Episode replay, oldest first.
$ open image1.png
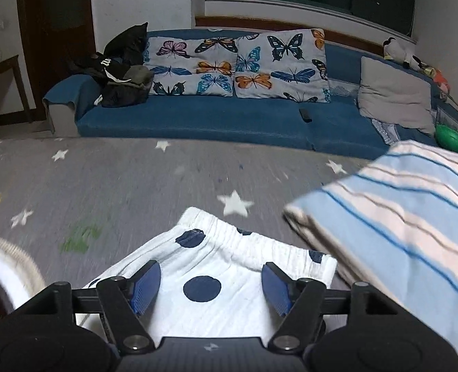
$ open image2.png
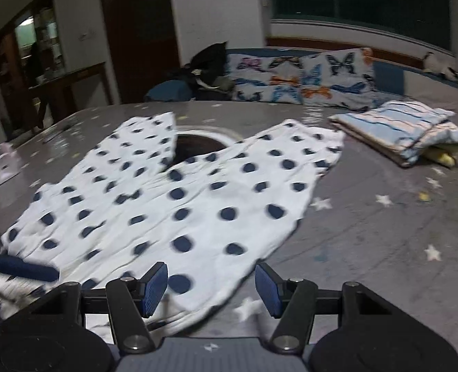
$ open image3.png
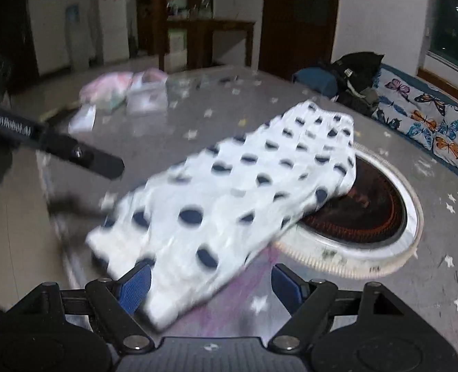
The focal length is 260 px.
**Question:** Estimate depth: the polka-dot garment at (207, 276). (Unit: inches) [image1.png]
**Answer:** About 5.9 in from the camera.

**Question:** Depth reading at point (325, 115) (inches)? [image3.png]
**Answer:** About 19.6 in.

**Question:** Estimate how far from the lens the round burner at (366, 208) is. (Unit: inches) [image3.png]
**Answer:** 12.8 in or so.

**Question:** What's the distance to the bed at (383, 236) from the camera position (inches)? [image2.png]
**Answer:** It's roughly 8.9 in from the lens.

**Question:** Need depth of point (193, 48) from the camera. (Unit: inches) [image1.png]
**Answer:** 55.0 in or so.

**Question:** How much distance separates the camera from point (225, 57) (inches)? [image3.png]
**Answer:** I'd estimate 115.1 in.

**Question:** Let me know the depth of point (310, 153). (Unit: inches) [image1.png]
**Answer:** Depth: 11.3 in.

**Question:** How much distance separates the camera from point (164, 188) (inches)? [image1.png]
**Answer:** I'd say 8.9 in.

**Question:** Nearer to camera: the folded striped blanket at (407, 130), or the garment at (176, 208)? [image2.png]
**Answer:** Looks like the garment.

